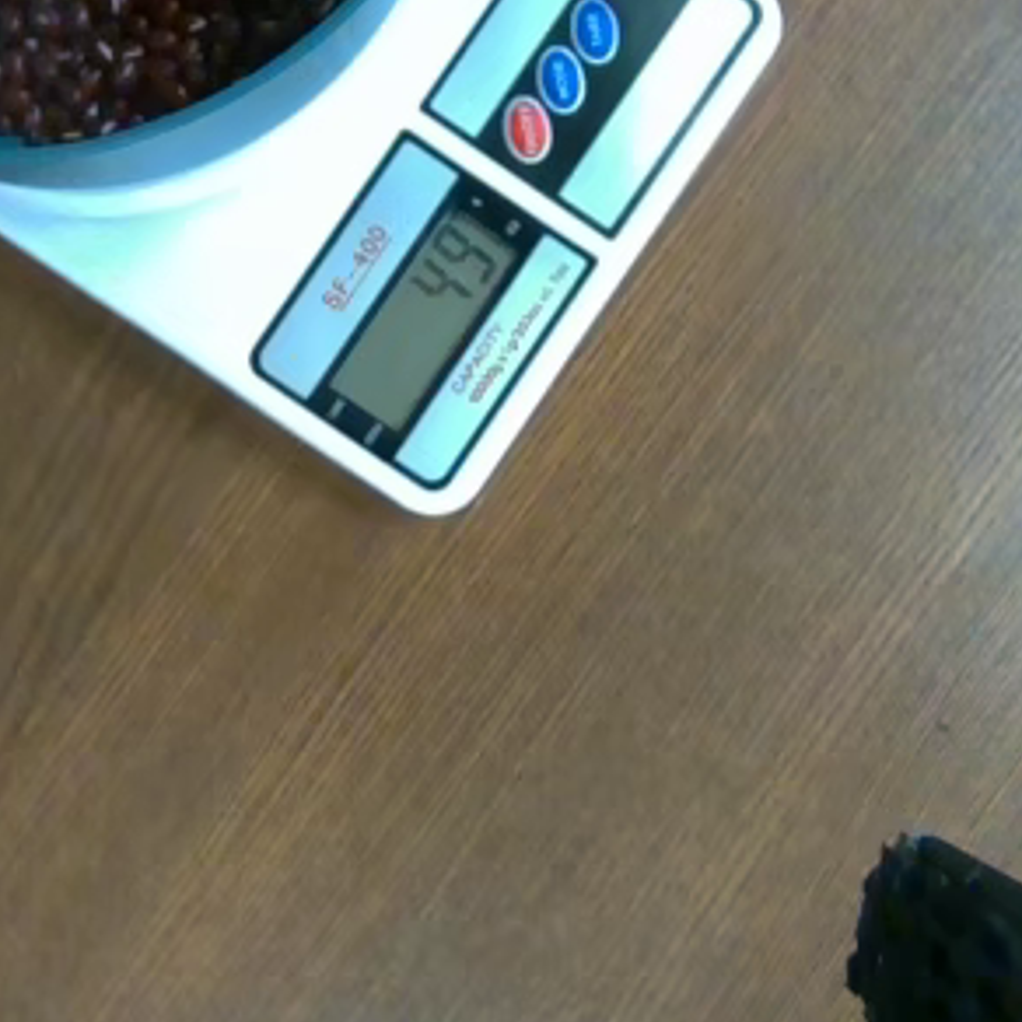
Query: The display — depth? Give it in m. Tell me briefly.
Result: The camera depth at the display is 0.270 metres.
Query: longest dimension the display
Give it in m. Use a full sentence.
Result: The true length of the display, not its pixel size, is 0.051 metres.
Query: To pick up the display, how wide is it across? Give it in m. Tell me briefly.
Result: The width across the display works out to 0.020 metres.
